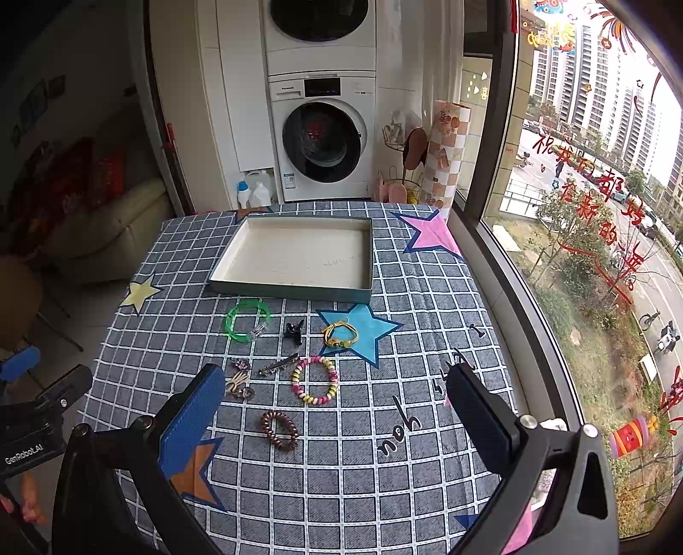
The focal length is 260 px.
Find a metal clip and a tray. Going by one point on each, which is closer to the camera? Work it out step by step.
Metal clip: pixel (278, 365), depth ≈ 36.0 cm
Tray: pixel (273, 291), depth ≈ 43.5 cm
Depths: 36.0 < 43.5
Closer: metal clip
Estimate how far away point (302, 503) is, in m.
0.236
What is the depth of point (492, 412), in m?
0.070
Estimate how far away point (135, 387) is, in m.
0.326
